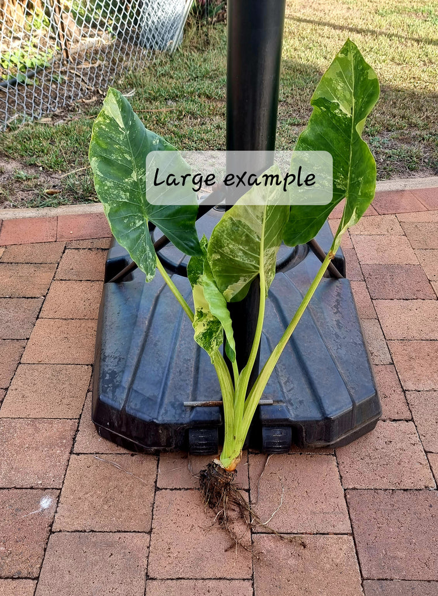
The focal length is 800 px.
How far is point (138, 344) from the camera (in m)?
2.117
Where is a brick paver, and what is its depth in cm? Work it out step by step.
Pixel: (107, 494)
Endpoints: (58, 508), (155, 480)
Size in pixels = √((155 - 58)² + (508 - 480)²) = 101 px
Physical size ≈ 24.5 cm
Distance from the camera = focal length × physical size / size in pixels = 800 × 24.5 / 101 = 194.1 cm
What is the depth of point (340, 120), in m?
1.586
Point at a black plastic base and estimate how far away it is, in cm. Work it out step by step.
Pixel: (185, 370)
Endpoints: (94, 363), (371, 367)
Size in pixels = √((371 - 94)² + (367 - 363)²) = 277 px
Physical size ≈ 70.9 cm
Distance from the camera = focal length × physical size / size in pixels = 800 × 70.9 / 277 = 204.8 cm
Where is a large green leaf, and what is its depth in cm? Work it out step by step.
Pixel: (340, 141)
Endpoints: (334, 246), (354, 45)
Size in pixels = √((354 - 334)² + (246 - 45)²) = 202 px
Physical size ≈ 40.2 cm
Distance from the camera = focal length × physical size / size in pixels = 800 × 40.2 / 202 = 159.2 cm
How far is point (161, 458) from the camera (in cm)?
204.6
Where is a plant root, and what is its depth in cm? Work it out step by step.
Pixel: (228, 502)
Endpoints: (205, 468), (250, 549)
Size in pixels = √((250 - 205)² + (549 - 468)²) = 93 px
Physical size ≈ 22.2 cm
Distance from the camera = focal length × physical size / size in pixels = 800 × 22.2 / 93 = 191.0 cm
